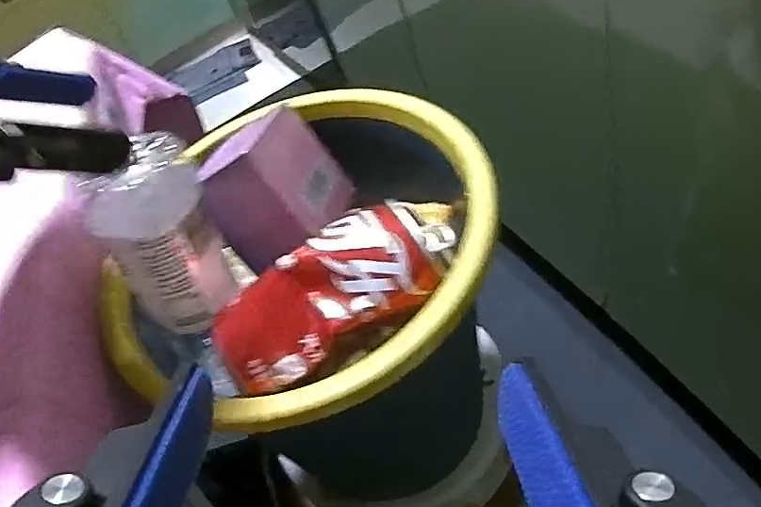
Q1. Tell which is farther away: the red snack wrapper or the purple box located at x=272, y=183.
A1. The farther one is the purple box.

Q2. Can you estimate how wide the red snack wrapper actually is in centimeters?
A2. I'd estimate 4.6cm.

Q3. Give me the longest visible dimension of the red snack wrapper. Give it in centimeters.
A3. It comes to about 12.7cm.

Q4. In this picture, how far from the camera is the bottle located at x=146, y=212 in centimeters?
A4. It's about 26.4cm away.

